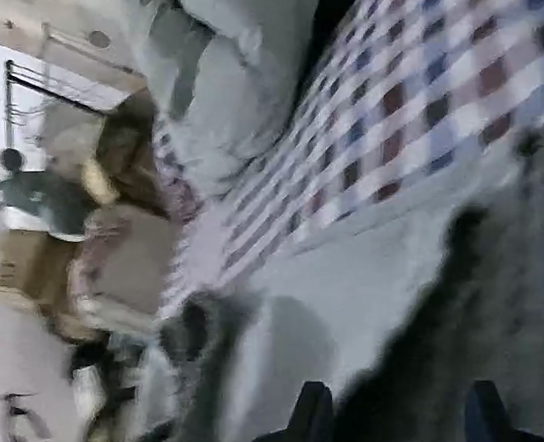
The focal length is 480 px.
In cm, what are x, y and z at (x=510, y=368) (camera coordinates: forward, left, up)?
(15.6, -8.7, -5.5)

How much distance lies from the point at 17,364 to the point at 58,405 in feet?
0.93

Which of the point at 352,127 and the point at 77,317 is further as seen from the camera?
the point at 77,317

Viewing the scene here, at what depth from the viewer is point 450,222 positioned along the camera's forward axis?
21.9 centimetres

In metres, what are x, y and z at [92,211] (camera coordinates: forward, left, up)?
(1.848, 0.734, 0.052)

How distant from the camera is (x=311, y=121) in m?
0.54

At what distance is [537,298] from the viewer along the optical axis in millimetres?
156

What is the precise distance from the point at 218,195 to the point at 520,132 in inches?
28.75

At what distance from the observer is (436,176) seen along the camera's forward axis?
0.889 ft

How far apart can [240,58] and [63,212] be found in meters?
1.46

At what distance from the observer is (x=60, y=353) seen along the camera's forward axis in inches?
83.53

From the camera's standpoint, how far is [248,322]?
0.43 metres

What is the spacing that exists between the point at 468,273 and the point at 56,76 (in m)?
2.01

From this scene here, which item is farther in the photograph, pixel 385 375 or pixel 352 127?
pixel 352 127

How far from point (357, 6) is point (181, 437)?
527 mm

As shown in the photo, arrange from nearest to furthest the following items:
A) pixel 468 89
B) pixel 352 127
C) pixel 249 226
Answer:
pixel 468 89 < pixel 352 127 < pixel 249 226

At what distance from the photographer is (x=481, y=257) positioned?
0.20 meters

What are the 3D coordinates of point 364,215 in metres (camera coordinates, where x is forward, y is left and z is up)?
(0.327, -0.064, 0.004)

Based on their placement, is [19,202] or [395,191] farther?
[19,202]

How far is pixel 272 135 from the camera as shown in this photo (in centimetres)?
66.8

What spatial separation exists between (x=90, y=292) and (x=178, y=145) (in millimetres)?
753

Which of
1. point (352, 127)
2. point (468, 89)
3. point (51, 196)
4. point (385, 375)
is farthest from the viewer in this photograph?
point (51, 196)

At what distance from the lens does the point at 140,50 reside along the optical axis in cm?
74.8
